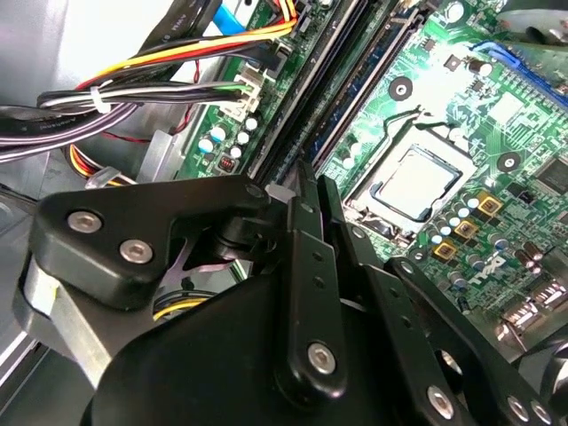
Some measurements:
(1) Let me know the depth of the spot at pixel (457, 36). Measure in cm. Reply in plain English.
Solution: From the lens, the spot at pixel (457, 36) is about 16.2 centimetres away.
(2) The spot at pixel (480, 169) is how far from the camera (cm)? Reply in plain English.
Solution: The distance from the camera to the spot at pixel (480, 169) is 19.4 centimetres.
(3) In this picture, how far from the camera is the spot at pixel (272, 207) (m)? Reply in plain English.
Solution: Seen from the camera, the spot at pixel (272, 207) lies at a depth of 0.125 metres.
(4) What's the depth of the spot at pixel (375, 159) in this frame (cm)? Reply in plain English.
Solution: The camera is separated from the spot at pixel (375, 159) by 19.2 centimetres.
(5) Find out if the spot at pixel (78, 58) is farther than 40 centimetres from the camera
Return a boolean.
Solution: false
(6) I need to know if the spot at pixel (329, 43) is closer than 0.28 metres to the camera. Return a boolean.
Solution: true
